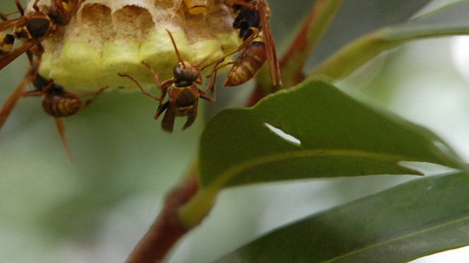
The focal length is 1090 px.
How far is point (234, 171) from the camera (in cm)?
14.8
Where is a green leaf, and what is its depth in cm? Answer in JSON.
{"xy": [312, 140], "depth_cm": 13.4}
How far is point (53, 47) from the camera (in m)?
0.155
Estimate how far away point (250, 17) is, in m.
0.147
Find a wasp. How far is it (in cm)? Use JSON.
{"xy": [19, 30], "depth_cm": 15.4}
